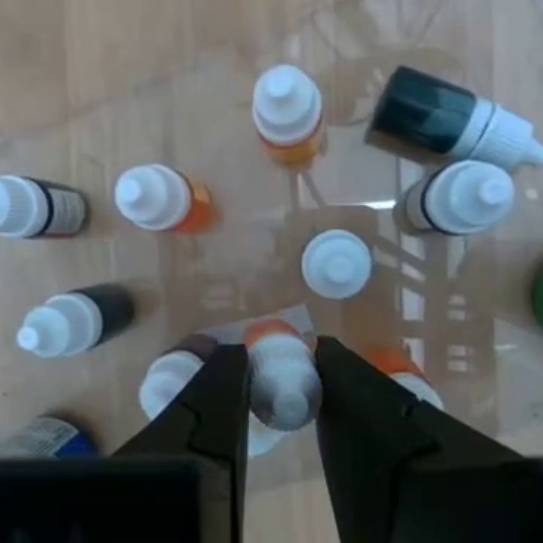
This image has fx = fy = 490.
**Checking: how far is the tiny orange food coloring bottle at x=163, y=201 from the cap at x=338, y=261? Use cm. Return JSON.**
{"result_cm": 4.6}

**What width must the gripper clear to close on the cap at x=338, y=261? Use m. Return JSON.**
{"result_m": 0.017}

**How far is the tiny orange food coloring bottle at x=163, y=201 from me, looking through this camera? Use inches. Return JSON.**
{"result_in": 4.9}

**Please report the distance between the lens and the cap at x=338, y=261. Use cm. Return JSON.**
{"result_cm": 12.2}

